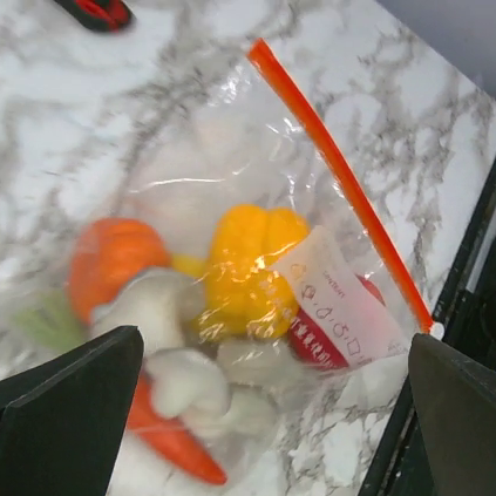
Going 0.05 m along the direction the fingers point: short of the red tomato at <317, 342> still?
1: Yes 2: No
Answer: 1
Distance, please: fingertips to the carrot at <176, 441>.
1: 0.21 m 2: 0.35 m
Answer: 1
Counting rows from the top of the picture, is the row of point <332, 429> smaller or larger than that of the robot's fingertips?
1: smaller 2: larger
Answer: 2
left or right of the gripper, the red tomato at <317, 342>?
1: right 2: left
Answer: 1
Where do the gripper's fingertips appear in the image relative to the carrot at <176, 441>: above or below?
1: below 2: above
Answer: 2
